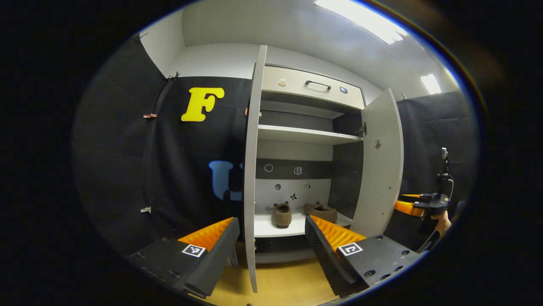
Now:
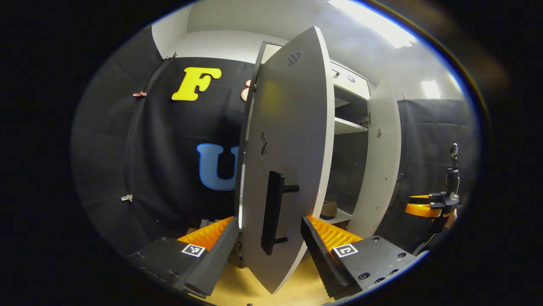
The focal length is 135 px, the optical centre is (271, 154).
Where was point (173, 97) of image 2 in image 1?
[182, 118]
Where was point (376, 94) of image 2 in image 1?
[370, 104]
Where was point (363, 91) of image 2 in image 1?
[357, 100]
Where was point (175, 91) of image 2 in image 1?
[184, 112]
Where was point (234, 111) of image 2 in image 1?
[239, 129]
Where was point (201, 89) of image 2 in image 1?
[207, 109]
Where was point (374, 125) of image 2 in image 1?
[370, 135]
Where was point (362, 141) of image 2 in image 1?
[359, 150]
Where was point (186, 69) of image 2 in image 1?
[190, 90]
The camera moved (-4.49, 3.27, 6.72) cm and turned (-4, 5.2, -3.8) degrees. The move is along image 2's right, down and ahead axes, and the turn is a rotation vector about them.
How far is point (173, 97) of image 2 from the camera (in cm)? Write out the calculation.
In image 1: (182, 118)
Lens distortion: too large to triangulate
Depth by eye ≈ 64.4 cm
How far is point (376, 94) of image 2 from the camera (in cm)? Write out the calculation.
In image 1: (370, 104)
Lens distortion: too large to triangulate
Depth by eye ≈ 39.5 cm
